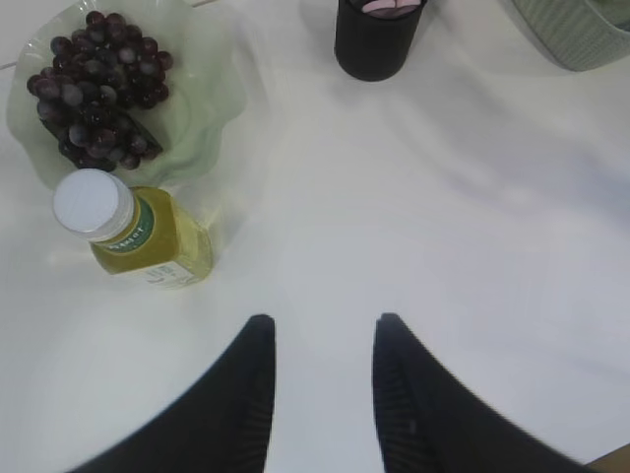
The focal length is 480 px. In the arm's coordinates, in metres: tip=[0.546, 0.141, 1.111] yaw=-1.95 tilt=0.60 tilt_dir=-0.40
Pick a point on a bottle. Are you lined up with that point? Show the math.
Bottle: at (141, 236)
Spot straight below the gripper: (312, 340)
Offset right in the picture ≈ -0.115 m
Offset up in the picture ≈ 0.066 m
Picture right, in the arm's axes = (cos(yaw), sin(yaw)) = (cos(-1.95), sin(-1.95)) = (-0.370, -0.929)
Picture up, in the arm's axes = (-sin(yaw), cos(yaw)) = (0.929, -0.370)
Move = offset right * picture right + offset up * picture up = -0.115 * (-0.370, -0.929) + 0.066 * (0.929, -0.370) = (0.104, 0.082) m
Target = tip + move = (0.546, 0.141) + (0.104, 0.082) = (0.650, 0.223) m
Distance to move = sqrt(0.104^2 + 0.082^2) = 0.132 m
Lined up (within 0.02 m)? 0.132 >= 0.02, so no
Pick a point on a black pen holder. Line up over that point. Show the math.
Black pen holder: at (372, 44)
Spot straight below the gripper: (312, 340)
Offset right in the picture ≈ 0.052 m
Offset up in the picture ≈ 0.268 m
Picture right, in the arm's axes = (cos(yaw), sin(yaw)) = (cos(-1.95), sin(-1.95)) = (-0.370, -0.929)
Picture up, in the arm's axes = (-sin(yaw), cos(yaw)) = (0.929, -0.370)
Move = offset right * picture right + offset up * picture up = 0.052 * (-0.370, -0.929) + 0.268 * (0.929, -0.370) = (0.230, -0.147) m
Target = tip + move = (0.546, 0.141) + (0.230, -0.147) = (0.776, -0.006) m
Distance to move = sqrt(0.230^2 + (-0.147)^2) = 0.273 m
Already lined up (within 0.02 m)? 0.273 >= 0.02, so no
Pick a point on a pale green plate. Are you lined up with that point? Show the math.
Pale green plate: at (187, 123)
Spot straight below the gripper: (312, 340)
Offset right in the picture ≈ -0.133 m
Offset up in the picture ≈ 0.217 m
Picture right, in the arm's axes = (cos(yaw), sin(yaw)) = (cos(-1.95), sin(-1.95)) = (-0.370, -0.929)
Picture up, in the arm's axes = (-sin(yaw), cos(yaw)) = (0.929, -0.370)
Move = offset right * picture right + offset up * picture up = -0.133 * (-0.370, -0.929) + 0.217 * (0.929, -0.370) = (0.251, 0.043) m
Target = tip + move = (0.546, 0.141) + (0.251, 0.043) = (0.797, 0.184) m
Distance to move = sqrt(0.251^2 + 0.043^2) = 0.255 m
Lined up (within 0.02 m)? 0.255 >= 0.02, so no
